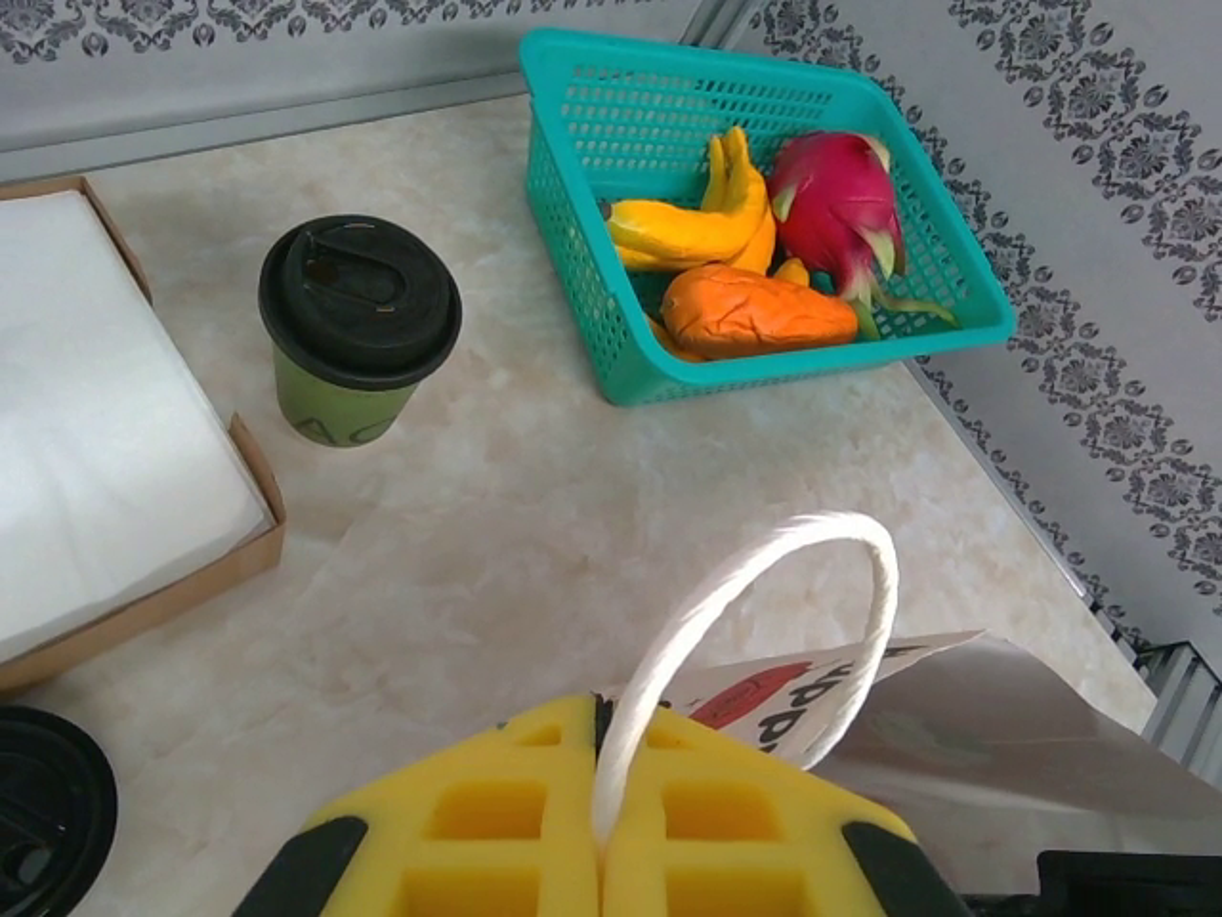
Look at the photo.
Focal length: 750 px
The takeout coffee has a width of 8.5 centimetres.
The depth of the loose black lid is 29.1 centimetres.
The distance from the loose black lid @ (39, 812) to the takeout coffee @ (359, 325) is 23.0 centimetres.
